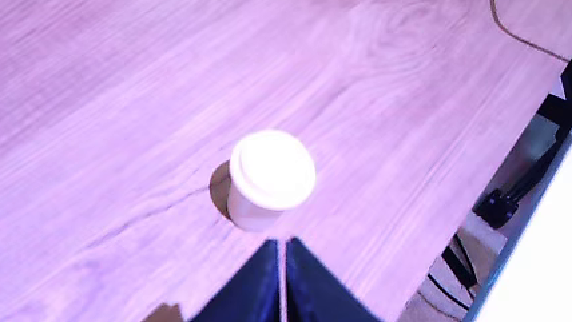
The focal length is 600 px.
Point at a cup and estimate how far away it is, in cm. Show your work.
Position in the image: (271, 166)
Edges: (269, 226), (275, 130)
Span in the image = sqrt((275 - 269)**2 + (226 - 130)**2) = 96 px
Physical span ~ 4.3 cm
Distance from the camera = focal length * physical span / span in the image = 600 * 4.3 / 96 = 26.9 cm
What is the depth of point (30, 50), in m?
0.305
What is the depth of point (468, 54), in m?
0.395
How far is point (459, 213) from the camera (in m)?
0.316
